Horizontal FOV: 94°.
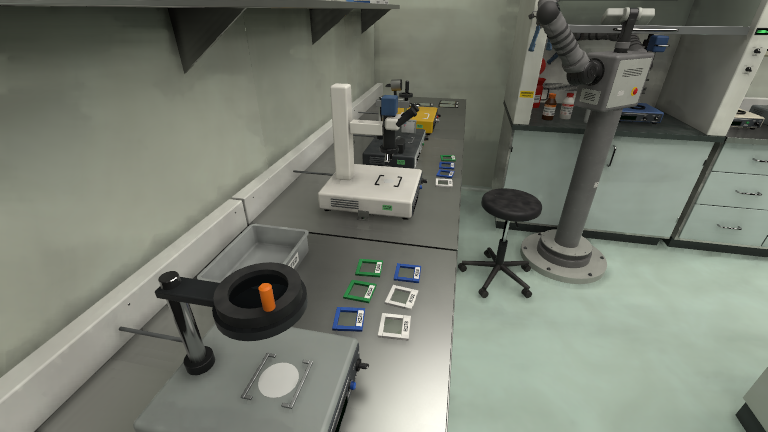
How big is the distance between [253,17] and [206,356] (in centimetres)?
117.4

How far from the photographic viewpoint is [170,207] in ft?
3.30

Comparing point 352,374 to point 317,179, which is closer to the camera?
point 352,374

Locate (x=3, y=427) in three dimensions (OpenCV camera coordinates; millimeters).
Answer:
(-613, 341, 582)

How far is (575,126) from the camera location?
7.537ft

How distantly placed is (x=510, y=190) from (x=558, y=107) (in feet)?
3.50

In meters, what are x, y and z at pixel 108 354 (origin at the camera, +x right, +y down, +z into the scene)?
(-0.576, 0.290, 0.755)

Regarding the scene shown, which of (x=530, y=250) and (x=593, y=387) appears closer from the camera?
(x=593, y=387)

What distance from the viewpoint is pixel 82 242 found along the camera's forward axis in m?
0.77

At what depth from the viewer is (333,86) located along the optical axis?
120.3cm

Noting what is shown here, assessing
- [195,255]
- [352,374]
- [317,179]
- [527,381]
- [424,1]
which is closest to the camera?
[352,374]

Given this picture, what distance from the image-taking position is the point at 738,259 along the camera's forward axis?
8.193 feet

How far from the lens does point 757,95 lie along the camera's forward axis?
8.662ft

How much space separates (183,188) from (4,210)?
1.407ft

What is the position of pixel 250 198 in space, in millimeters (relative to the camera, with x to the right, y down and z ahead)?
(-453, -59, 1226)

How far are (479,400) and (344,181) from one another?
1.12 m

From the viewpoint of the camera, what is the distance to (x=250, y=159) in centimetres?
137.2

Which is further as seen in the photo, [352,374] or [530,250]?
[530,250]

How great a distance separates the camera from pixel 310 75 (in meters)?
1.83

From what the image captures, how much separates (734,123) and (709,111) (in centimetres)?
27.2

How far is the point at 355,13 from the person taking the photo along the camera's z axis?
7.979 ft

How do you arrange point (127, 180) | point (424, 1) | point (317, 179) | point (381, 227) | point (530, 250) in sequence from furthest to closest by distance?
point (424, 1) > point (530, 250) > point (317, 179) > point (381, 227) > point (127, 180)

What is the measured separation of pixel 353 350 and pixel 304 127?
4.541 ft
